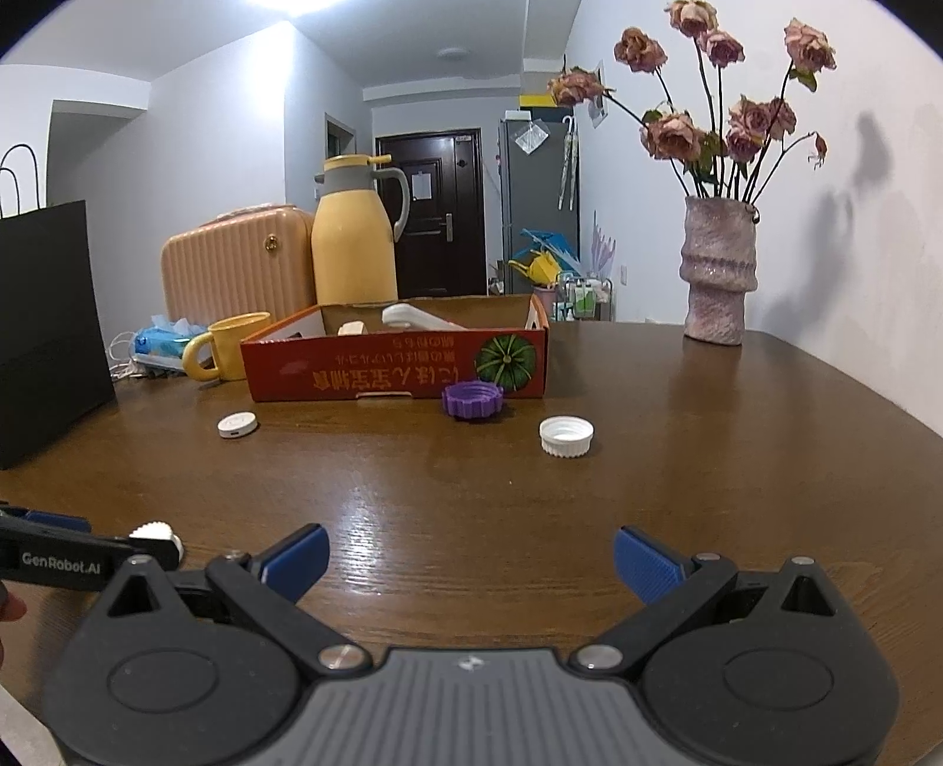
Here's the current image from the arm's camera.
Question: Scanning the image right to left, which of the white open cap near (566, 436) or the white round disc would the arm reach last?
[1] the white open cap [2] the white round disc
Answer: 2

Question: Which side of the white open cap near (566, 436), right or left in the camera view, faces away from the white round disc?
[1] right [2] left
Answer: 1

